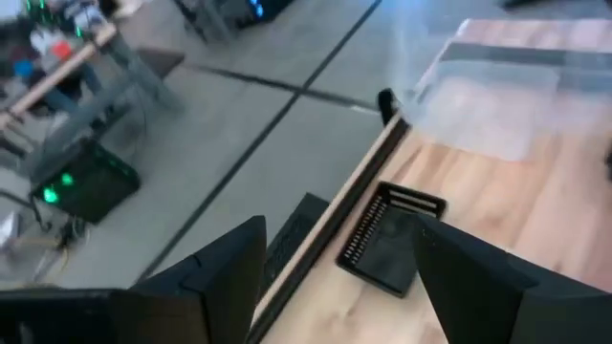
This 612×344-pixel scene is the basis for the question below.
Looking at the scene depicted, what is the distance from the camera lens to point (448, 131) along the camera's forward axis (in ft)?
1.895

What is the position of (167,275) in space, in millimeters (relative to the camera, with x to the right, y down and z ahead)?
(-29, 21, 64)

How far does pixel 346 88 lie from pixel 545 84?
5.454 feet

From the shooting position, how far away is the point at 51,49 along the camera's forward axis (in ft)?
7.902

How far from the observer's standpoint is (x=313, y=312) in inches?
19.38

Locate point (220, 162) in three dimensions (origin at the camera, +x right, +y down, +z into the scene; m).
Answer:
(-0.634, -0.087, 2.221)

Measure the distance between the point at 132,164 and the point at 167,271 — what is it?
9.977 feet

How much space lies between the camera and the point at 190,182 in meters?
2.228

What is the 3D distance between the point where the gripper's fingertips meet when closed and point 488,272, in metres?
0.052

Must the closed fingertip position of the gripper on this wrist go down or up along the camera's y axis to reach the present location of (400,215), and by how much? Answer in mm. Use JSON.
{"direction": "down", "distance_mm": 49}

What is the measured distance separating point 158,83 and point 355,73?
72.13 inches

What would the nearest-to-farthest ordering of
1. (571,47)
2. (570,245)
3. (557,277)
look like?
(557,277) < (570,245) < (571,47)

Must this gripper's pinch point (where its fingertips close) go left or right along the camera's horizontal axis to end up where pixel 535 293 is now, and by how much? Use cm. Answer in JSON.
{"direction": "right", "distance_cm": 3.1}

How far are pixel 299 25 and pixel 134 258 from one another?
2.454 meters

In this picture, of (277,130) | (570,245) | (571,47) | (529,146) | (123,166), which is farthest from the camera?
(123,166)

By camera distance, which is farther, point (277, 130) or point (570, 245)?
point (277, 130)

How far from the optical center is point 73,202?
232.4cm

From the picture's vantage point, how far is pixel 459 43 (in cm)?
68.4

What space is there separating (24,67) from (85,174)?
1156 millimetres

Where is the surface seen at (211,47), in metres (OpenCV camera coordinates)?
(-1.101, -1.450, 3.494)

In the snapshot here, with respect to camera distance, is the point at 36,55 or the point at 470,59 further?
the point at 36,55

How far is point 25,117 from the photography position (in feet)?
8.639

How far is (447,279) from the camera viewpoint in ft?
0.271

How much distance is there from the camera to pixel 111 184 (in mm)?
2391

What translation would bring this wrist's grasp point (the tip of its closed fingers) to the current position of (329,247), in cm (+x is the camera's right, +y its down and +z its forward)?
(2.6, 10.9, 43.4)

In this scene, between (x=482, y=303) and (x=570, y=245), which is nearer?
(x=482, y=303)

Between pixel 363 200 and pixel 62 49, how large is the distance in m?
2.935
